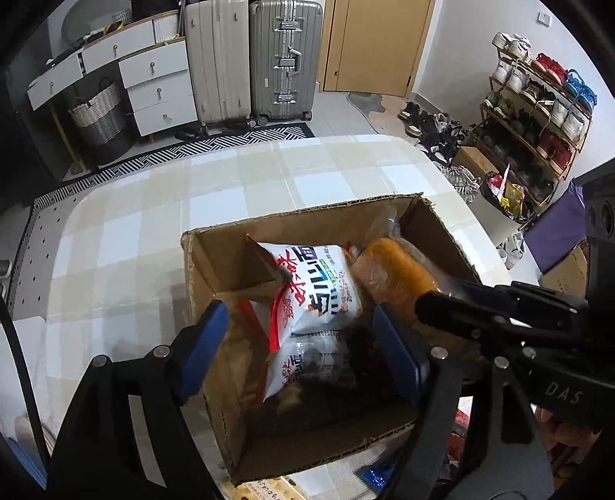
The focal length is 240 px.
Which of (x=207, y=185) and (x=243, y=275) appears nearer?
(x=243, y=275)

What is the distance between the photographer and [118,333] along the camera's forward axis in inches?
7.87

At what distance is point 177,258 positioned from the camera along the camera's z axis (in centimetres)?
26.3

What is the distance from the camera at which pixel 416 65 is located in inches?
68.31

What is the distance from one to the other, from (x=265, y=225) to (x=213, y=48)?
1.28 metres

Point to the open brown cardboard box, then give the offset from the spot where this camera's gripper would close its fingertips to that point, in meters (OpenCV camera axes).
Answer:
[215,246], offset (-0.067, -0.031, 0.047)

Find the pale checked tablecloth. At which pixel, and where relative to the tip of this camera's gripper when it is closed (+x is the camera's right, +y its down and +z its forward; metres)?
(154, 215), offset (-0.215, -0.074, 0.166)

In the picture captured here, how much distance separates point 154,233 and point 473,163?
1650mm

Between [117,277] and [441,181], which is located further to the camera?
[441,181]

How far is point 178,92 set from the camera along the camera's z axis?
3.304ft

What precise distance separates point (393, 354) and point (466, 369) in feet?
0.11

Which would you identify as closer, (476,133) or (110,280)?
(110,280)

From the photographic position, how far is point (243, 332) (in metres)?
0.22

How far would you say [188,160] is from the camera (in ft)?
1.21

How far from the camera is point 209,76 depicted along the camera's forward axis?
98.9 cm

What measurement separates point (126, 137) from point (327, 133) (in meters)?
1.42

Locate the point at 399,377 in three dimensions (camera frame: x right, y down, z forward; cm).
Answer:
(3.7, 5.1, 7.3)

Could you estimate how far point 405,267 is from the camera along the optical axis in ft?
0.45

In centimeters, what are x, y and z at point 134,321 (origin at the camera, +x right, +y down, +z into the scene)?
(-19.4, 9.2, 21.2)
